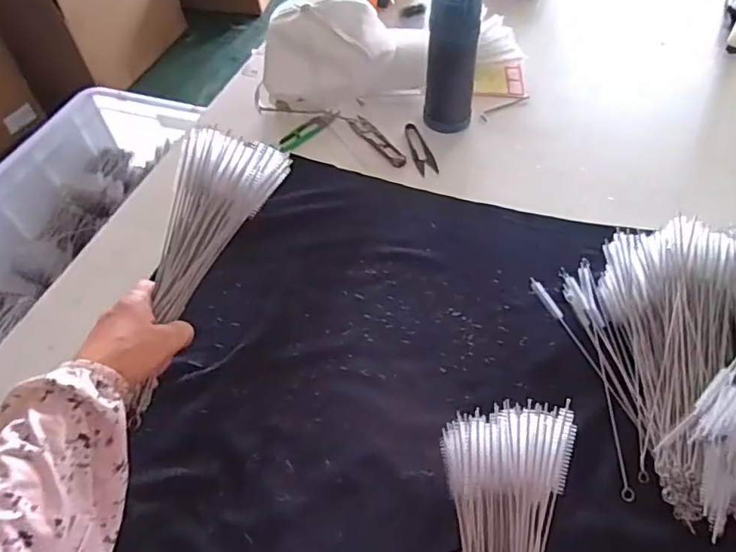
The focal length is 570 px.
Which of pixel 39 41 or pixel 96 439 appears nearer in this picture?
pixel 96 439

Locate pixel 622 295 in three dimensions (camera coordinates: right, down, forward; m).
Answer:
(0.263, 0.020, 0.555)

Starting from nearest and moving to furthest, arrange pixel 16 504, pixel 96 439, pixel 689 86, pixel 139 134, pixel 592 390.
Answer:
pixel 16 504 < pixel 96 439 < pixel 592 390 < pixel 689 86 < pixel 139 134

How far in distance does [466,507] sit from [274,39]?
0.626 m

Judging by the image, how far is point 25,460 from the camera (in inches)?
15.03

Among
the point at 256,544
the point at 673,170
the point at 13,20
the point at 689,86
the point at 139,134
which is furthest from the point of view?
the point at 13,20

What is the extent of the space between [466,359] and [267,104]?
468mm

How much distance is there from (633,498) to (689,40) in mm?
832

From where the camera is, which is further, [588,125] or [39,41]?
[39,41]

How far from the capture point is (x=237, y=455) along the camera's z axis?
0.531 metres

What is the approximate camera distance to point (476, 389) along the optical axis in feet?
1.804

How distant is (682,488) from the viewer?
0.461 metres

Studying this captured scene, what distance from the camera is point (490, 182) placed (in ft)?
2.390

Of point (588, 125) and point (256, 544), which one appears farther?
point (588, 125)

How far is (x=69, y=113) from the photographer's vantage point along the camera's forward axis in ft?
3.841

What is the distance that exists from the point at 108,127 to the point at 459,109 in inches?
31.42

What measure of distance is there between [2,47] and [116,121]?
70.6 centimetres

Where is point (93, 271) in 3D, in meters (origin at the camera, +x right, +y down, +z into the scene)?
(-0.285, -0.006, 0.638)

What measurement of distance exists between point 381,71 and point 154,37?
4.914 ft

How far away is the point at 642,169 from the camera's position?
0.732 meters

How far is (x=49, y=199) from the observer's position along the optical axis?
113.1 centimetres

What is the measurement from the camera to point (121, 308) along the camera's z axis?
0.485 metres

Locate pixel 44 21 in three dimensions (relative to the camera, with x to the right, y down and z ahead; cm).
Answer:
(-87.3, -70.2, 164.6)
